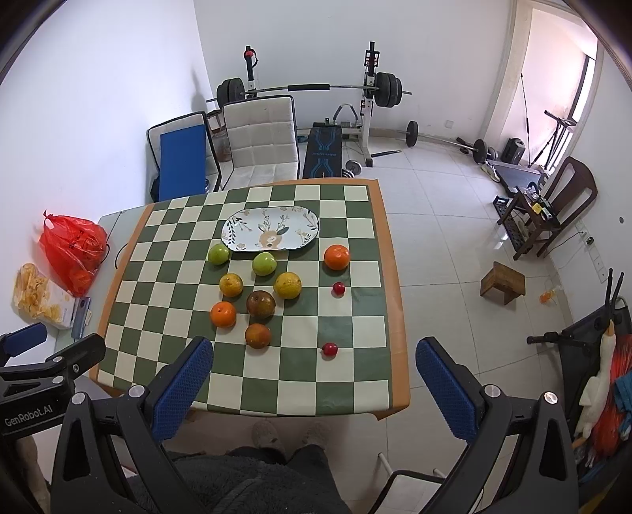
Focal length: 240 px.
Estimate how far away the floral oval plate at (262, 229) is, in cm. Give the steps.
Real size ≈ 27.6 cm
Edges: (221, 231), (318, 226)
Size in the image = √((318 - 221)² + (231 - 226)²) = 97 px
Distance = focal length × real size / size in the image = 240 × 27.6 / 97 = 68.3 cm
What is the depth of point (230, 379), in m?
0.473
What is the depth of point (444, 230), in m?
1.580
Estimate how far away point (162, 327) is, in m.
0.532
